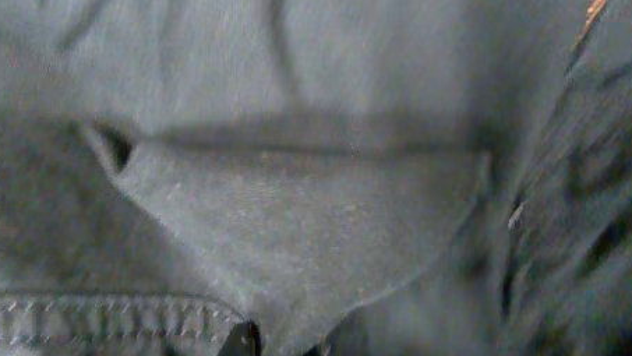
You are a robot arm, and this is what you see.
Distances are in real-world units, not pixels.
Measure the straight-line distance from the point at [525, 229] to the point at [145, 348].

9.7 cm

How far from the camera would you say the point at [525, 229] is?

10.4 cm

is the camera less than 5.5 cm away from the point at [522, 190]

no

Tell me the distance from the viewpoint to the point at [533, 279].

10.6 cm

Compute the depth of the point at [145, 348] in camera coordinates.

11.3 cm

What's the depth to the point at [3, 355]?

11.2 cm

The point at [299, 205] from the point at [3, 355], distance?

9.0 cm

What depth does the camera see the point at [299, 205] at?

10.6 cm

